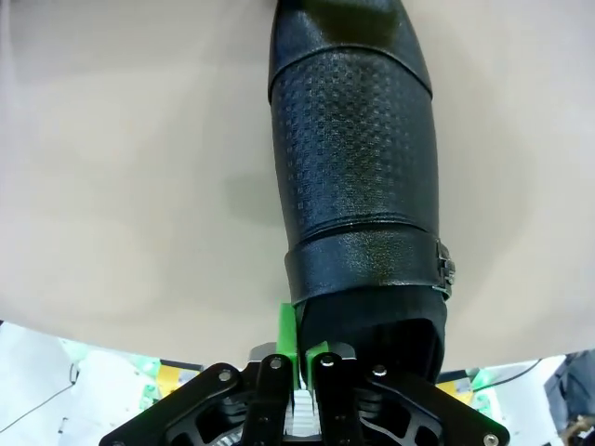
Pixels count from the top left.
Prompt: How far do you reckon point (x=79, y=208) is from point (x=100, y=401)? Report lengths in cm. A rough figure will do.
Response: 44

Prompt: What's the depth to point (x=100, y=401)? Report lengths in cm. A rough figure will do.
Response: 47

Prompt: Nearer to camera: point (x=79, y=208), or point (x=462, y=86)?
Response: point (x=462, y=86)

